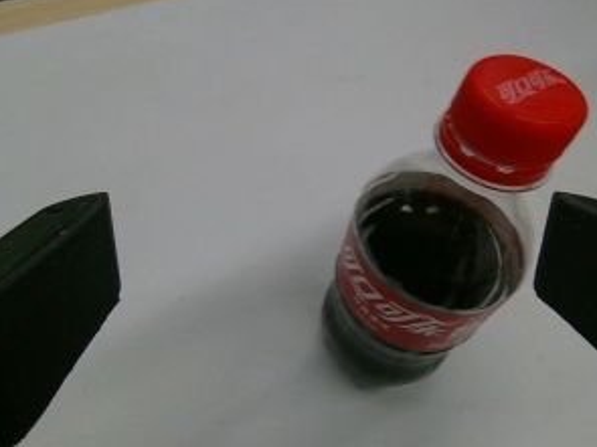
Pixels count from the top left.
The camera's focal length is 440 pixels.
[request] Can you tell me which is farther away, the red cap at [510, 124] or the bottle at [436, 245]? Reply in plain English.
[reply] Checking the red cap at [510, 124] against the bottle at [436, 245], the farther from the camera turns out to be the bottle.
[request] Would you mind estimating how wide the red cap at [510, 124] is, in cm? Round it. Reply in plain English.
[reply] The breadth of the red cap at [510, 124] is about 3 centimetres.
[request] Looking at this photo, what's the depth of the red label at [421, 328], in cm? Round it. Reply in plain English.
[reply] Along the camera's viewing axis, the red label at [421, 328] is 15 centimetres out.
